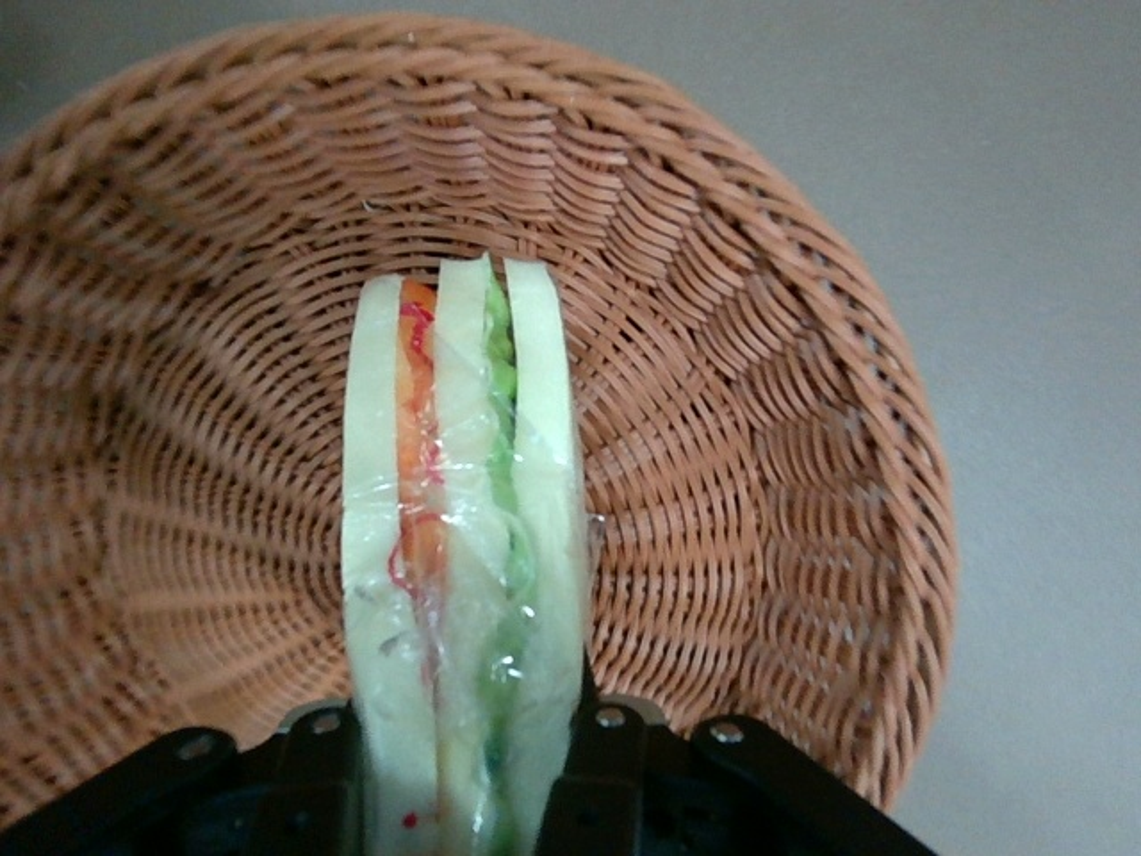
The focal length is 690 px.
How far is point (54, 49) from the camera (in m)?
0.214
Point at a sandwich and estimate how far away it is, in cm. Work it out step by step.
Location: (466, 571)
Opposite edges: (343, 555), (587, 555)
Size in the image = 587 − 343 = 244 px
True size ≈ 4.6 cm
Distance from the camera = focal length × true size ÷ size in the image = 690 × 4.6 ÷ 244 = 13.0 cm
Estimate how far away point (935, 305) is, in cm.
22.4
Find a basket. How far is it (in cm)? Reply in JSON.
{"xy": [200, 214], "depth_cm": 19.2}
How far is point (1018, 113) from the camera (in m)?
0.213
